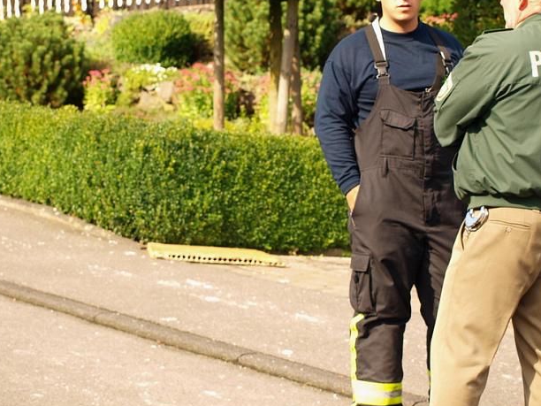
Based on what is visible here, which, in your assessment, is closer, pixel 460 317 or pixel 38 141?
pixel 460 317

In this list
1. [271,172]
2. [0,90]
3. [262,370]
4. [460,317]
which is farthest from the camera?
[0,90]

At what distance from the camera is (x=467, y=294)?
415 centimetres

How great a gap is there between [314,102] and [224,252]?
496cm

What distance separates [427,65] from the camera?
196 inches

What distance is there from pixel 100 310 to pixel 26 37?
6.96 m

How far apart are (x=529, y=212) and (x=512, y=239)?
115mm

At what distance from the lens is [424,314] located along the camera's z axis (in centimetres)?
510

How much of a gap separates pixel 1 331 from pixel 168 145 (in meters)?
3.01

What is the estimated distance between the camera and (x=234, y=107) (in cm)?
1436

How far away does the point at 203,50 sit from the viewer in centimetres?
1690

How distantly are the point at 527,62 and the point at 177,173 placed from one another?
227 inches

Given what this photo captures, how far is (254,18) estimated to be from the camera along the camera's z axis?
1614cm

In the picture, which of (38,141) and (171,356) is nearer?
(171,356)

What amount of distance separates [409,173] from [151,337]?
2581mm

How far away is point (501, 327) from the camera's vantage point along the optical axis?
413cm

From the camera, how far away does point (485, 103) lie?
410 centimetres

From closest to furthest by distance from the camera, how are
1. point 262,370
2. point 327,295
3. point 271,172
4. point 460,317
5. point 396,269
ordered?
point 460,317
point 396,269
point 262,370
point 327,295
point 271,172

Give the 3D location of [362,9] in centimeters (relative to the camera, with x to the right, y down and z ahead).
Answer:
(144, -301, 1779)

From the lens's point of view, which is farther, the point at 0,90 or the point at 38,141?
the point at 0,90

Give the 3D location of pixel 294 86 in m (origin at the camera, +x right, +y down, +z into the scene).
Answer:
(0.28, -1.35, 13.20)

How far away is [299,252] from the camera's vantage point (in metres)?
10.3

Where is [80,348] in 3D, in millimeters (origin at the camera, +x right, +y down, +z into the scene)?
(-1094, 838, 6565)
